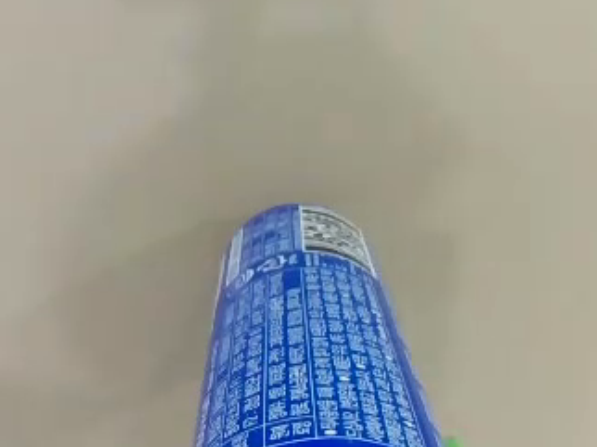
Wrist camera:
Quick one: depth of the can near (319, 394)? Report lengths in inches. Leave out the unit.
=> 4.6
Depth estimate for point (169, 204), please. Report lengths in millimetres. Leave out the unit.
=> 233
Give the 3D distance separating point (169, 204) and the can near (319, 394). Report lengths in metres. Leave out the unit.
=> 0.132
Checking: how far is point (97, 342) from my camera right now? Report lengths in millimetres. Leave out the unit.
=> 240
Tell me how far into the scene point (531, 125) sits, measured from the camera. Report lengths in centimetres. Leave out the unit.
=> 24.7
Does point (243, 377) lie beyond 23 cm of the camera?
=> no
